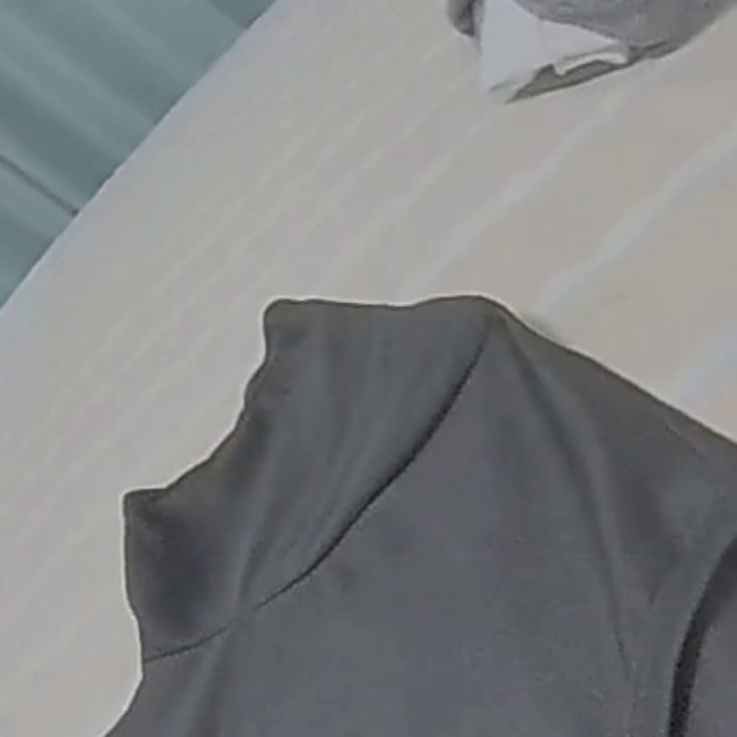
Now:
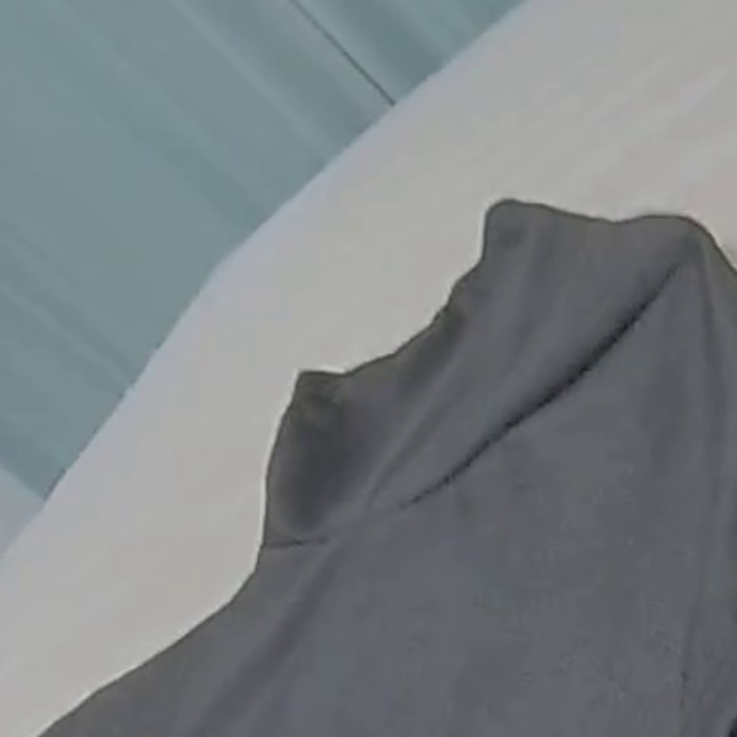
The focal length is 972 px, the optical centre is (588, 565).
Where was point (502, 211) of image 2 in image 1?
[279, 312]
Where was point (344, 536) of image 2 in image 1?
[230, 631]
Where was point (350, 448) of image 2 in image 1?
[201, 554]
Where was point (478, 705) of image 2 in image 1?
[438, 727]
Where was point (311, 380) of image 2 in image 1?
[138, 501]
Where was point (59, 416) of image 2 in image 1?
out of view
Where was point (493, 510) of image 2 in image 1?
[382, 573]
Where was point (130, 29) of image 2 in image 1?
out of view
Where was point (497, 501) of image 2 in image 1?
[382, 564]
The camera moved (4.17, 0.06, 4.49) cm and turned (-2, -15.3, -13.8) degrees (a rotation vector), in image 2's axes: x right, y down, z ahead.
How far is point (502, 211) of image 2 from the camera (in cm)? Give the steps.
Match in image 1: (279, 312)
Lens distortion: too large to triangulate
Depth ≈ 37.1 cm
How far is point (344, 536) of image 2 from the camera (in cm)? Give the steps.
Match in image 1: (230, 631)
Lens distortion: too large to triangulate
Depth ≈ 29.8 cm
